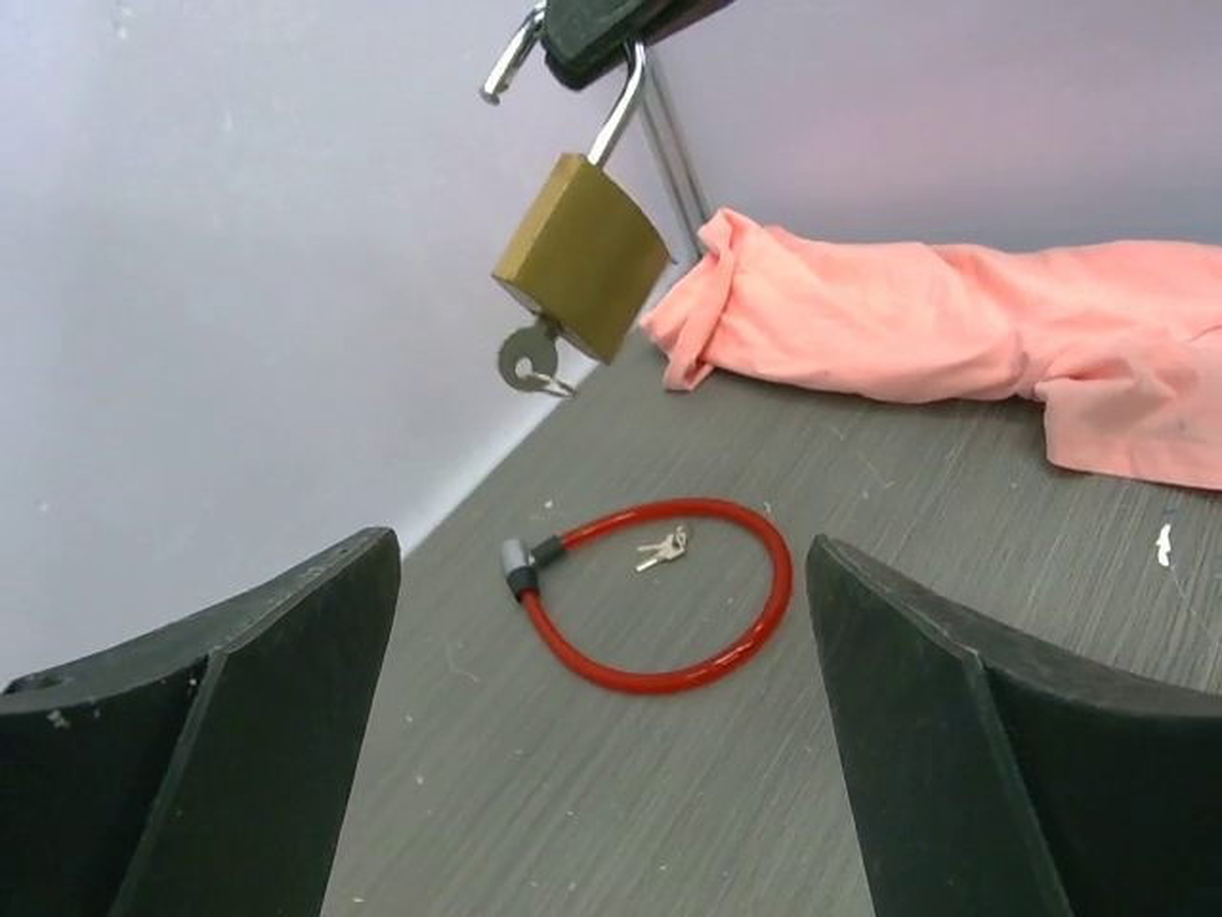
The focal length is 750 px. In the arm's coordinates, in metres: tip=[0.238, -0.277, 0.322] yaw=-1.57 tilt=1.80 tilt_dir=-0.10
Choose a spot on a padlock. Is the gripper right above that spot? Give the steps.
Padlock: pixel (583, 262)
Going straight down, the gripper lands: below the image
Gap right in the image ≈ 0.009 m
Gap up in the image ≈ 0.066 m
Image right, in the arm's axes = (cos(yaw), sin(yaw)) = (cos(-1.57), sin(-1.57)) = (0.001, -1.000)
Image up, in the arm's axes = (-sin(yaw), cos(yaw)) = (1.000, 0.001)
Move = gap right × image right + gap up × image up = 0.009 × (0.001, -1.000) + 0.066 × (1.000, 0.001) = (0.066, -0.009) m
Goal = tip + move = (0.238, -0.277) + (0.066, -0.009) = (0.304, -0.286) m
Distance to move = √(0.066² + (-0.009)²) = 0.067 m
Lined up (within 0.02 m)? 0.067 ≥ 0.02, so no
